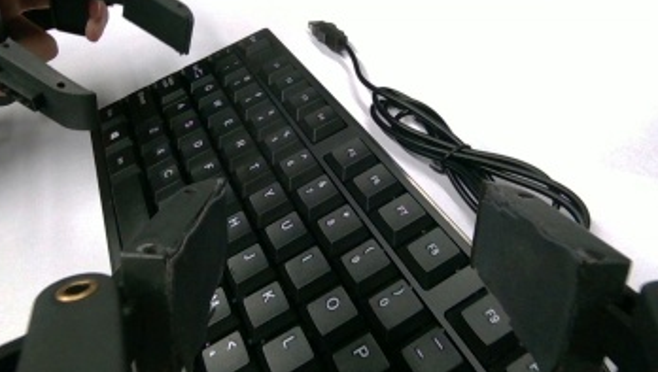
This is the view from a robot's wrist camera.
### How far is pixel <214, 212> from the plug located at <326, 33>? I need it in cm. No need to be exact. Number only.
22

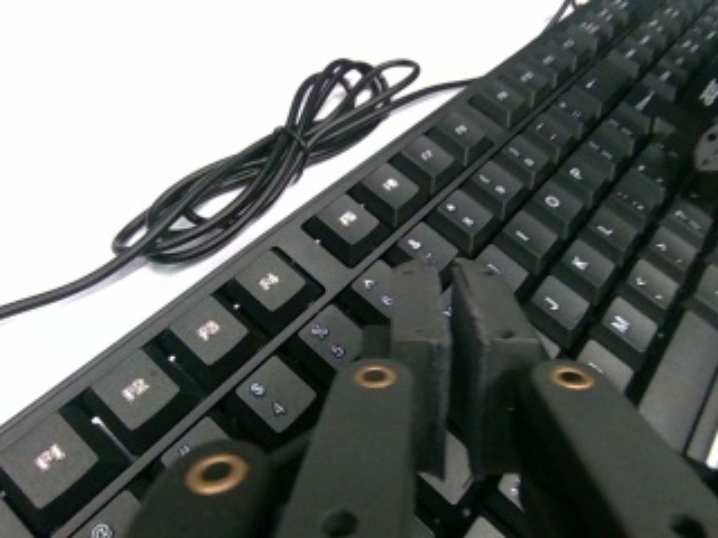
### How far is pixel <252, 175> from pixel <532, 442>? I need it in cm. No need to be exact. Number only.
13

